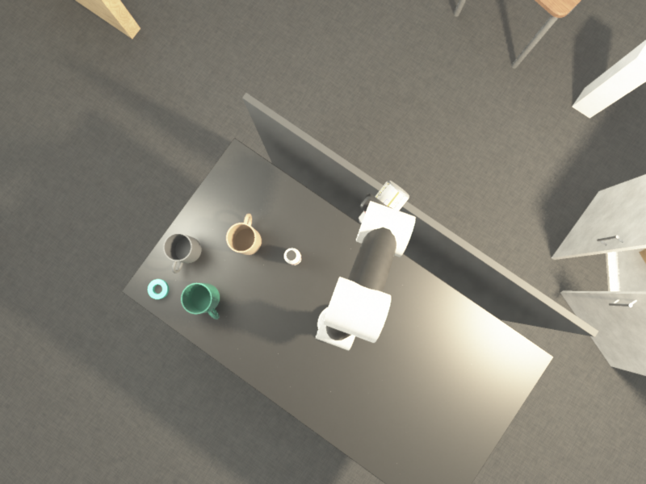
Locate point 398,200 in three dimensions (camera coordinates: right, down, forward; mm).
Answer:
(178, -98, 1123)

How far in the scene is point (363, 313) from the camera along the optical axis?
30.88 inches

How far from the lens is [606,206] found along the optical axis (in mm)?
2040

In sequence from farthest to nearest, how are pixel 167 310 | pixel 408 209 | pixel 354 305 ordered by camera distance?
1. pixel 167 310
2. pixel 408 209
3. pixel 354 305

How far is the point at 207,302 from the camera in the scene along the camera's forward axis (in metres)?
1.475

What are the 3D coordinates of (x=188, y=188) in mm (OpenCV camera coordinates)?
(-639, -255, 2260)

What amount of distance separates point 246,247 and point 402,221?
69.5 centimetres

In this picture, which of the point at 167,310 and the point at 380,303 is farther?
the point at 167,310

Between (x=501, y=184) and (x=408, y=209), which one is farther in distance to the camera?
(x=501, y=184)

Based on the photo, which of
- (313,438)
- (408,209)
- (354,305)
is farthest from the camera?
(313,438)

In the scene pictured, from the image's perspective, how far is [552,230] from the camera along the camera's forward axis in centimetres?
221.7

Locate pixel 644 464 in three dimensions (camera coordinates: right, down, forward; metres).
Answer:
(1.427, 0.987, 2.109)

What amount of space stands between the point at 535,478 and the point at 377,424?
1.144 m

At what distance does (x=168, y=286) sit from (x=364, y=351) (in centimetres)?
64.0

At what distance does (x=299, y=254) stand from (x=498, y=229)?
1.207 metres

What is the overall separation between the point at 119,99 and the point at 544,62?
2.068 metres

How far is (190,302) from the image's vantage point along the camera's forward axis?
1457 millimetres

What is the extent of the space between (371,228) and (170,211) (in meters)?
1.565

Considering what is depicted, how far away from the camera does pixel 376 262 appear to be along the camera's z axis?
858mm

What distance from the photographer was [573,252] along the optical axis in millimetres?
2013

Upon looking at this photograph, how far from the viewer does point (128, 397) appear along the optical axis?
2169mm

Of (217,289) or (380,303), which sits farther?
(217,289)

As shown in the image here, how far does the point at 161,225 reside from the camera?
2245mm
